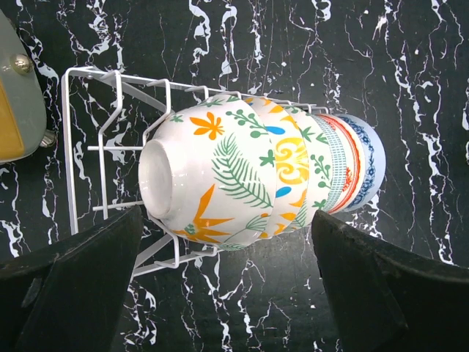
Prompt: In photo terms, if a rope tied to the dish rack @ (x=119, y=81) is pulled leftwards, does the dish rack @ (x=119, y=81) move toward the centre or away from the centre?
[A] toward the centre [B] away from the centre
Response: B

Prompt: If the dish rack @ (x=119, y=81) were shoved to the left across the picture, would it head toward the middle or the edge?
[A] the edge [B] the middle
Response: A

